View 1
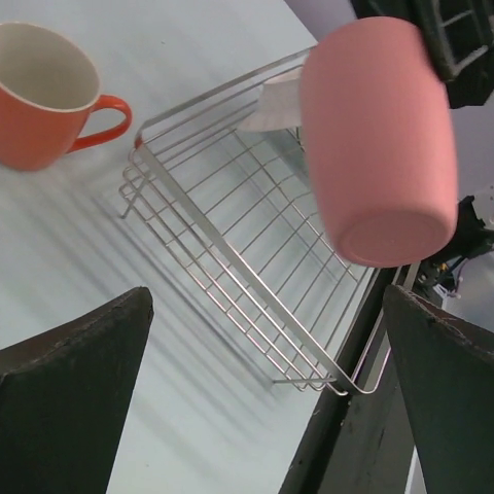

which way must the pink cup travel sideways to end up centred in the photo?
left

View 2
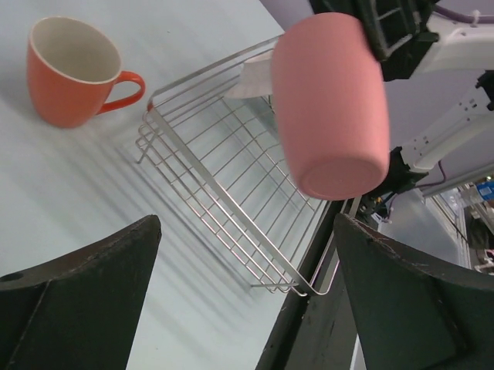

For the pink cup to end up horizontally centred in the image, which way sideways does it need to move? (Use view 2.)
left

